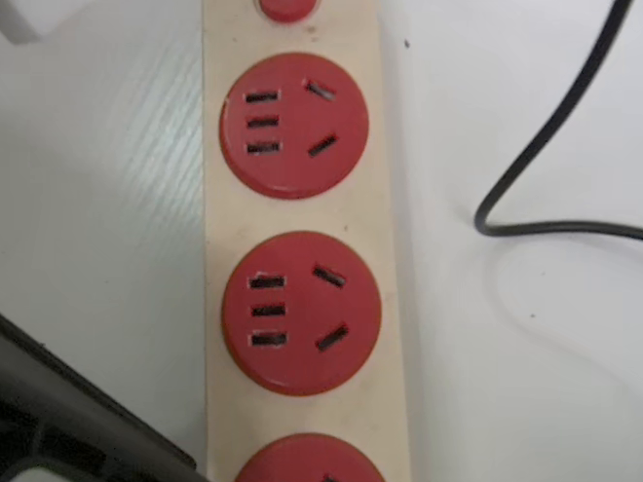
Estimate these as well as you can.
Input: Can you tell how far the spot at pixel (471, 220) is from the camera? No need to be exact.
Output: About 0.19 m
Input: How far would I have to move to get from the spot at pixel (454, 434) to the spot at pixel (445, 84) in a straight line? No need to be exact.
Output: About 0.10 m
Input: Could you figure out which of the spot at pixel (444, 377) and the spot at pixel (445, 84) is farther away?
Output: The spot at pixel (445, 84)
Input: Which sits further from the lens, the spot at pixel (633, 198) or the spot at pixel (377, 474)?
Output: The spot at pixel (633, 198)
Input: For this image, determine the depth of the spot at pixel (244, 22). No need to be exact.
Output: About 0.18 m
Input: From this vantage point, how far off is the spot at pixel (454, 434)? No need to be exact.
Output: About 0.17 m
